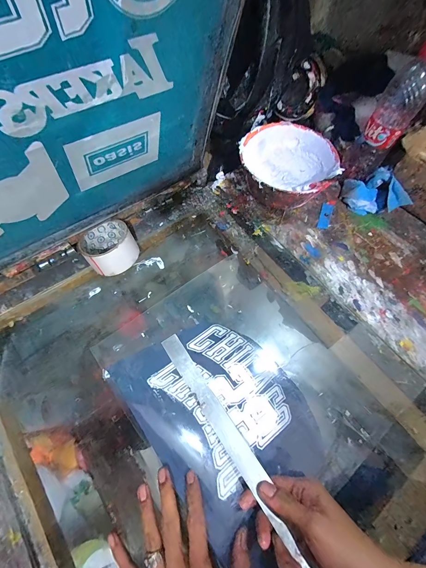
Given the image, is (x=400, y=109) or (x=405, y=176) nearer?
(x=400, y=109)

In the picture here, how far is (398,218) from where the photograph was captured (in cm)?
52.5

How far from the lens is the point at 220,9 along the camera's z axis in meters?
0.232

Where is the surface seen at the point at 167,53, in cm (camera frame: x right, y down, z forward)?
(-4.1, -20.9, 24.1)

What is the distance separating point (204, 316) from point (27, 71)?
328 millimetres

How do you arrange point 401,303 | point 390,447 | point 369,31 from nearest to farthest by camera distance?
point 390,447 → point 401,303 → point 369,31

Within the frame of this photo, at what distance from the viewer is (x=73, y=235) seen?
1.346ft

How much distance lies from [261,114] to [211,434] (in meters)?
0.569

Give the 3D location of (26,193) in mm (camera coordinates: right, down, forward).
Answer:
(-202, -98, 287)

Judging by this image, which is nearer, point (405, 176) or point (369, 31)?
point (405, 176)

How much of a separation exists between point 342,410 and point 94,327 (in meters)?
0.375

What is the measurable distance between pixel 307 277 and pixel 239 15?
348 millimetres

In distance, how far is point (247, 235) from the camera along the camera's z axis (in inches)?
19.64

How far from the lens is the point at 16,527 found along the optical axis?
0.986ft

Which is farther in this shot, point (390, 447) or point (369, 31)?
point (369, 31)

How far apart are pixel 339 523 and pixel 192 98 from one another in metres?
0.478

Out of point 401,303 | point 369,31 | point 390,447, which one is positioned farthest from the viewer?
point 369,31

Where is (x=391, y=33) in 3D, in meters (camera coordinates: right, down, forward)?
(0.359, -0.504, 0.534)

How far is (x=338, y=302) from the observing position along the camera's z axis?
439 millimetres

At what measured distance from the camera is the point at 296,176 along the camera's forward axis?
55.6cm

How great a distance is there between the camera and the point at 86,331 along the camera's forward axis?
0.402 m

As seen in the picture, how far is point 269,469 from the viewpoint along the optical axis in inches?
12.99

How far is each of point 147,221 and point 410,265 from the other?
48.2 cm
